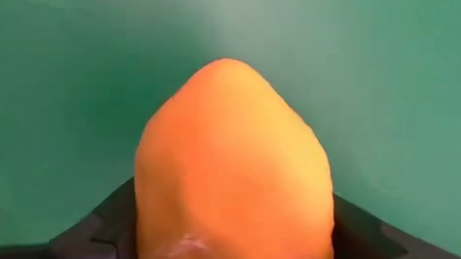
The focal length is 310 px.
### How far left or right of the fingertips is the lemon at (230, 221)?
Left by 0.005 m

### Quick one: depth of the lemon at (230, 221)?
0.069 m

